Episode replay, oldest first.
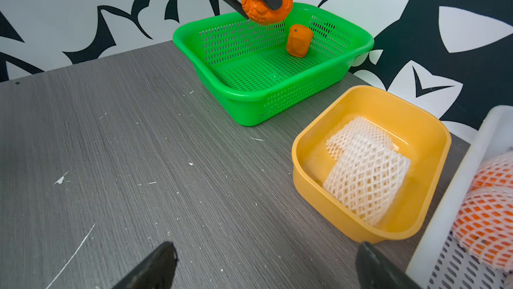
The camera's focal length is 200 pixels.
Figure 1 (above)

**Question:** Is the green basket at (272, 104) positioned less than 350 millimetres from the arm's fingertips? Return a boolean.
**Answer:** True

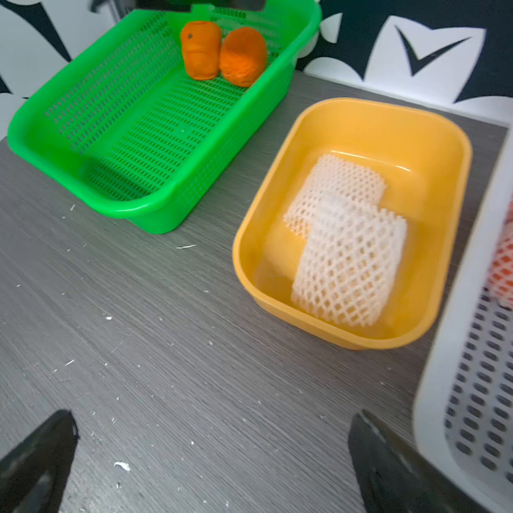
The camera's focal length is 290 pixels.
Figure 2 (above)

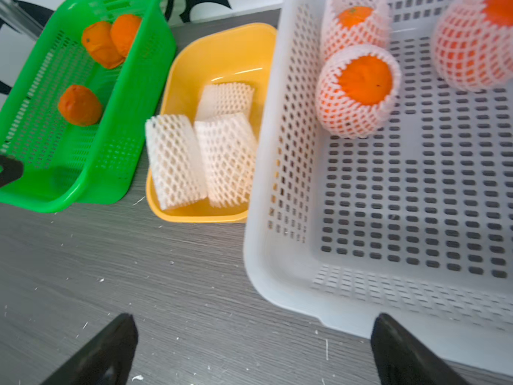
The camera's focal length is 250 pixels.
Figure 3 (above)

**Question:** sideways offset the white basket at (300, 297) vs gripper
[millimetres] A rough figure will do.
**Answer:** Right 28 millimetres.

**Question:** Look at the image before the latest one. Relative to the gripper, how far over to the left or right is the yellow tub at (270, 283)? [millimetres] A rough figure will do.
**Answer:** Right 54 millimetres.

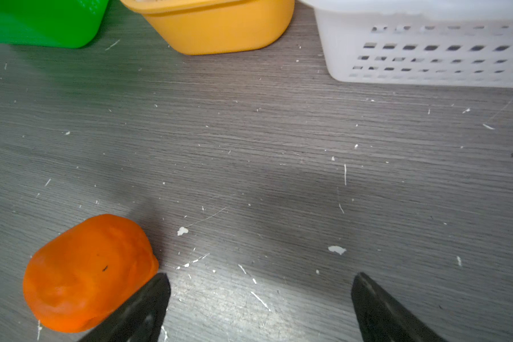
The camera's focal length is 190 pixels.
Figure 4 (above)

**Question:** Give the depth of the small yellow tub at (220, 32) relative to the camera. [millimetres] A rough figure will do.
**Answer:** Roughly 169 millimetres.

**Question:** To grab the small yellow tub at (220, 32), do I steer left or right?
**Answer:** Left.

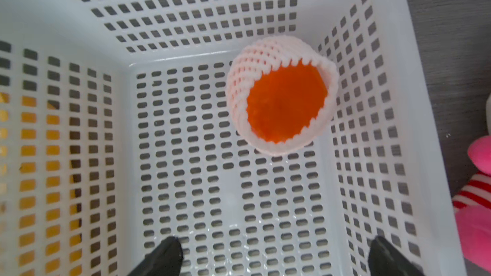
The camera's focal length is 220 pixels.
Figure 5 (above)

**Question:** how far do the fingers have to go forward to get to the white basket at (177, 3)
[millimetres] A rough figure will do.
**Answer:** Roughly 135 millimetres.

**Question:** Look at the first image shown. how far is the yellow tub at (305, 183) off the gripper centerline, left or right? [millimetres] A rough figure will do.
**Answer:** Right 43 millimetres.

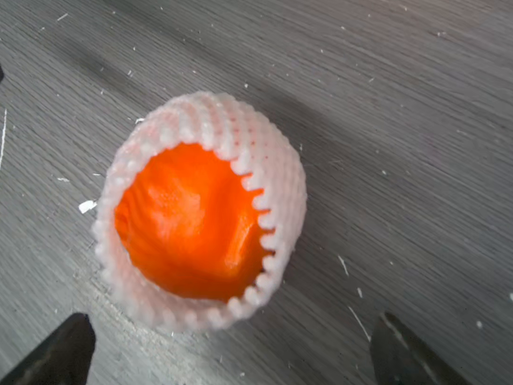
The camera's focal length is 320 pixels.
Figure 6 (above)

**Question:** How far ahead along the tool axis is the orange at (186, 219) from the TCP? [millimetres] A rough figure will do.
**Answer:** Roughly 23 millimetres.

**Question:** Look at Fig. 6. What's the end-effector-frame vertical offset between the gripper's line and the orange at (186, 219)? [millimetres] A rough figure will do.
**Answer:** Up 20 millimetres.

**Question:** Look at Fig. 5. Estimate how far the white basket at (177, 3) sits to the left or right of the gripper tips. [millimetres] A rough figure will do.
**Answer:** Left 82 millimetres.

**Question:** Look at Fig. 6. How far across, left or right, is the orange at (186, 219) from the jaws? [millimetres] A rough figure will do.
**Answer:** Left 17 millimetres.

